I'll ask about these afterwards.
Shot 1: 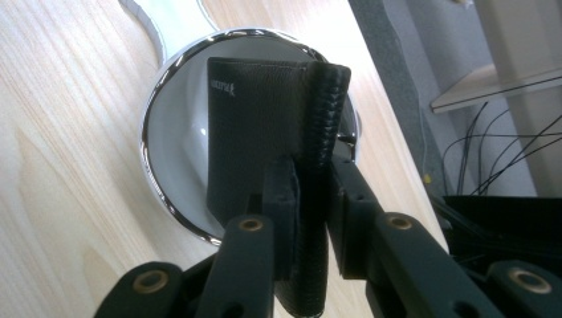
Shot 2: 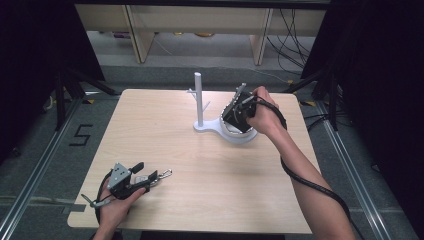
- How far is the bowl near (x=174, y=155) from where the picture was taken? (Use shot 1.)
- 8.2 inches
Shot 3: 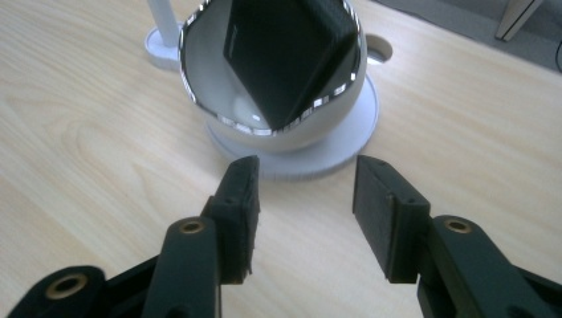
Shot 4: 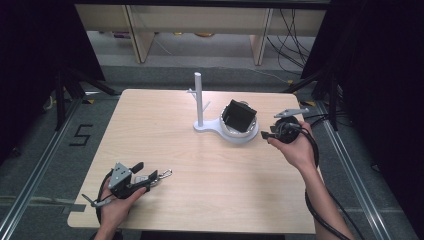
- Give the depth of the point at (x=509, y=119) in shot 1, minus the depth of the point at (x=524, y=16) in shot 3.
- 23.9 inches
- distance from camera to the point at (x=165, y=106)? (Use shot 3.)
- 10.9 inches
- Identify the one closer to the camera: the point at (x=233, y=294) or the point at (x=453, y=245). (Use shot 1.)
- The point at (x=233, y=294)
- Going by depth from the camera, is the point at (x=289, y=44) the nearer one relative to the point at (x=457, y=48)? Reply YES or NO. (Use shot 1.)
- YES
